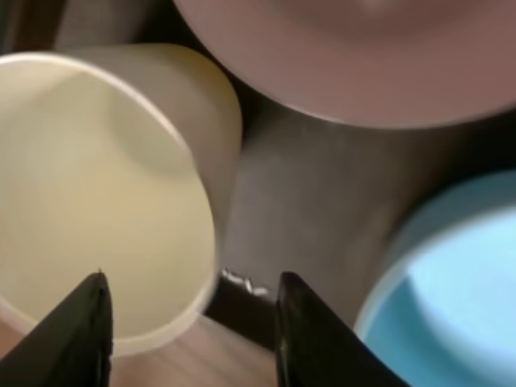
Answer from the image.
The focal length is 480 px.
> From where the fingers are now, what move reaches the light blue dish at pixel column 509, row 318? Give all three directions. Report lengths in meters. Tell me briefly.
You'd move 0.119 m to the right, 0.062 m down and 0.060 m forward.
